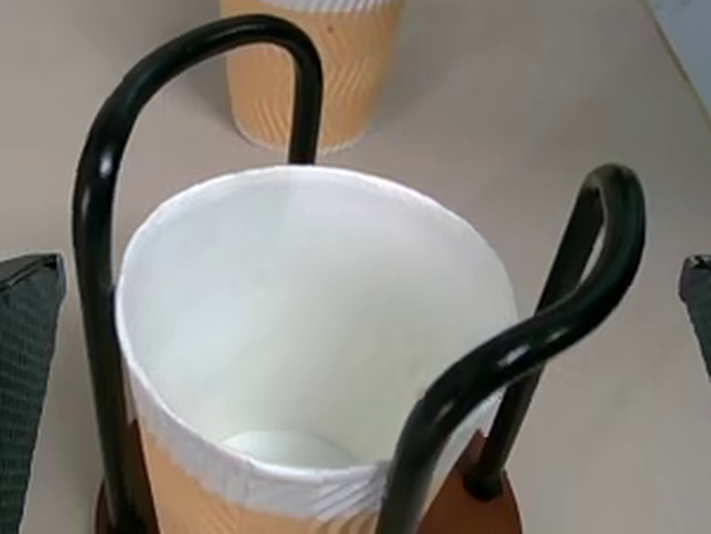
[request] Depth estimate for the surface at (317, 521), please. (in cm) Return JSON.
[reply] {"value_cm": 16.5}
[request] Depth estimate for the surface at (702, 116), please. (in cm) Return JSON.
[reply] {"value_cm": 37.7}
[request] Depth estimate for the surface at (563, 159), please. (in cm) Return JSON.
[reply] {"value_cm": 35.4}
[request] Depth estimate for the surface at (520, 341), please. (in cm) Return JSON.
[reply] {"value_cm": 13.4}
